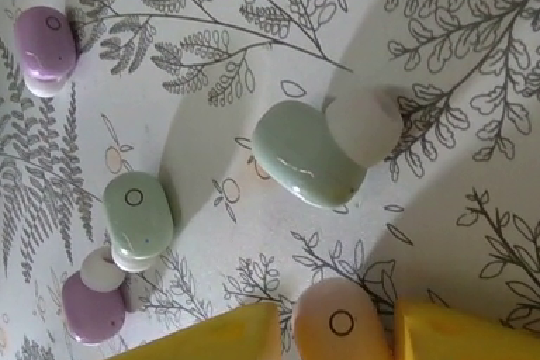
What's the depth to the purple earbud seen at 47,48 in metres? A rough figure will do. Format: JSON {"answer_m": 0.16}
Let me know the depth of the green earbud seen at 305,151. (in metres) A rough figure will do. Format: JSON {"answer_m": 0.09}
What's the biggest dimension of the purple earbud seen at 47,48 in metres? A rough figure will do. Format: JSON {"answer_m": 0.03}
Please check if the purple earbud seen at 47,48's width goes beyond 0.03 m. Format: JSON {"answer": false}
